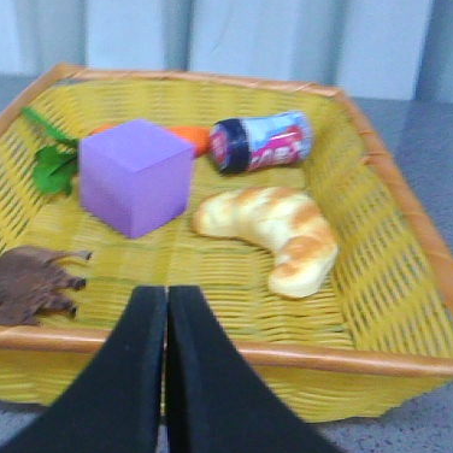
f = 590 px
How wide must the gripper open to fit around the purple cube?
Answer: The purple cube is roughly 8.2cm across.
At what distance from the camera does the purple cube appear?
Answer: The camera sees the purple cube at a depth of 40.3cm.
